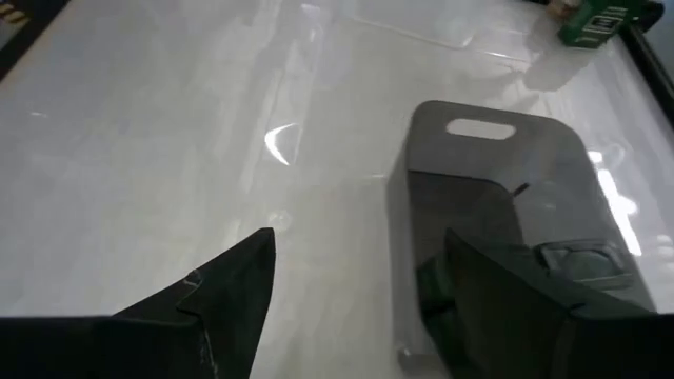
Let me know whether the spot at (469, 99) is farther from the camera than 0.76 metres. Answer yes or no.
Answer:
no
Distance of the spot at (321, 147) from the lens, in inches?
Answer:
I'd estimate 12.6 inches.
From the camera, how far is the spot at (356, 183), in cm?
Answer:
30.6 centimetres.
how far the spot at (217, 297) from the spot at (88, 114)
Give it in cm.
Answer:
Best guess: 31.3 centimetres.
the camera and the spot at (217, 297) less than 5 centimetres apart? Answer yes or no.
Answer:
no
